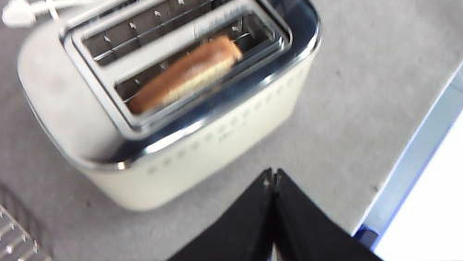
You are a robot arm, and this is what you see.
> Should someone behind the camera, looking the same way, grab the toaster with their left or right hand to avoid reaching across their body?
(A) right
(B) left
B
> Of two statements, 'the toaster is left of the centre' and 'the toaster is right of the centre', which is true, the second or the first?
(A) the second
(B) the first
B
